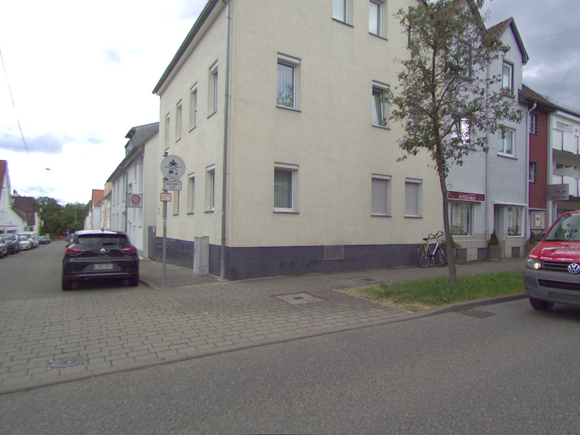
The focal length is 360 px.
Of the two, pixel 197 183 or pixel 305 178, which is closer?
pixel 305 178

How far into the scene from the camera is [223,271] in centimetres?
949

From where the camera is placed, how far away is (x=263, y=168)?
32.3 feet

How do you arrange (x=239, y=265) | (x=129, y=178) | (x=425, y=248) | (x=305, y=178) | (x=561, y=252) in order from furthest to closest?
1. (x=129, y=178)
2. (x=425, y=248)
3. (x=305, y=178)
4. (x=239, y=265)
5. (x=561, y=252)

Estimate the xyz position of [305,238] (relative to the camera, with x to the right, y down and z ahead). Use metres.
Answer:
(0.45, 0.59, 10.55)

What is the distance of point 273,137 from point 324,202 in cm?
246

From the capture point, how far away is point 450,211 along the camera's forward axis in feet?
50.2

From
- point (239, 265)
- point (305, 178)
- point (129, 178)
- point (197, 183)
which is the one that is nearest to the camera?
point (239, 265)

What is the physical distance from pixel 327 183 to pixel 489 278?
506cm

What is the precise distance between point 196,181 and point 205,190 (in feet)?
2.38

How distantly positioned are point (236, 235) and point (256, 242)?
627 mm

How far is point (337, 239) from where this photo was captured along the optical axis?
11227 mm

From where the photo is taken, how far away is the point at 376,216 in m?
12.2

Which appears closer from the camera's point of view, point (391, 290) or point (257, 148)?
point (391, 290)

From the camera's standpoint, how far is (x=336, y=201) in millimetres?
11199

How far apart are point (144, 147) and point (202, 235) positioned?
1206 centimetres

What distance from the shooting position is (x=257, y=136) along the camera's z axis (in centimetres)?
977

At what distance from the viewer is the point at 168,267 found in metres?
12.6

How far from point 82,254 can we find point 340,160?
7586 mm

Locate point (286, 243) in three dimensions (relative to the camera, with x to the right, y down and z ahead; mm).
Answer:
(-90, 704, 10219)

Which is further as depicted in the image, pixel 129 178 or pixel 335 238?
pixel 129 178

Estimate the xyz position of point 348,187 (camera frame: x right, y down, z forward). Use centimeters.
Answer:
(187, -92, 1150)

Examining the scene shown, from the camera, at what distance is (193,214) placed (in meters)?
11.9
